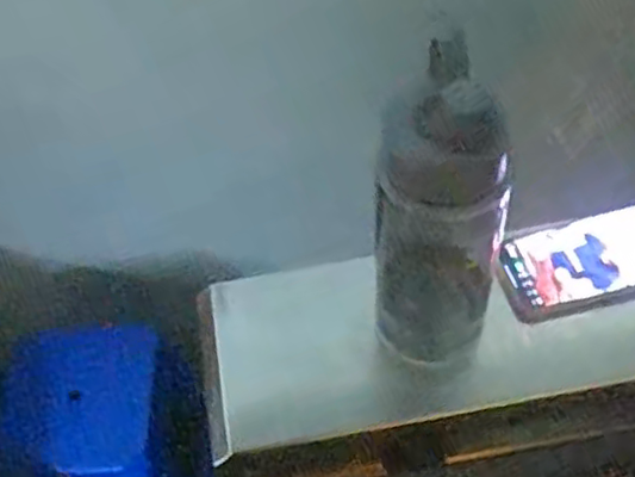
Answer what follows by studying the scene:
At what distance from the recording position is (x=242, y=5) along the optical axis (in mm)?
335

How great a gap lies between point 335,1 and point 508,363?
41.7cm

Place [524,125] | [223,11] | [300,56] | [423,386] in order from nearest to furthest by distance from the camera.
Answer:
1. [223,11]
2. [300,56]
3. [524,125]
4. [423,386]

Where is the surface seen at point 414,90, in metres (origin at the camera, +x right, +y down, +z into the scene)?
(0.062, -0.096, 0.506)

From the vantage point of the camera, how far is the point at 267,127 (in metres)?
0.489

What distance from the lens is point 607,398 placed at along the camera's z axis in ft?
2.054

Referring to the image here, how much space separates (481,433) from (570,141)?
249mm

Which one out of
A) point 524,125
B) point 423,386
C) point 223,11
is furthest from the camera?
point 423,386

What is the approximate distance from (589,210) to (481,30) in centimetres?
28.9

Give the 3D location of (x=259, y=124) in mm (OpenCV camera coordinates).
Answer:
(-36, -71, 484)

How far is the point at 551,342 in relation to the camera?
0.681m

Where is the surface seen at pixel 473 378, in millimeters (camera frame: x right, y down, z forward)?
(138, 124, 692)

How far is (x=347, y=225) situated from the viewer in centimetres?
63.5

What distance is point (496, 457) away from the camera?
627 mm

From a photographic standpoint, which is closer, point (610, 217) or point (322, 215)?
point (322, 215)

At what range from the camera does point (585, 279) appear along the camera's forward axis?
2.192 ft

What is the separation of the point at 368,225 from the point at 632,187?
0.831 feet

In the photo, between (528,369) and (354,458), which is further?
(528,369)

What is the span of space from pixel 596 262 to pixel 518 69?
0.221 m

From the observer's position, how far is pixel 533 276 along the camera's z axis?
0.680 meters

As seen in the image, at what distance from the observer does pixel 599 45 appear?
0.566 m

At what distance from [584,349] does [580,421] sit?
0.305 ft
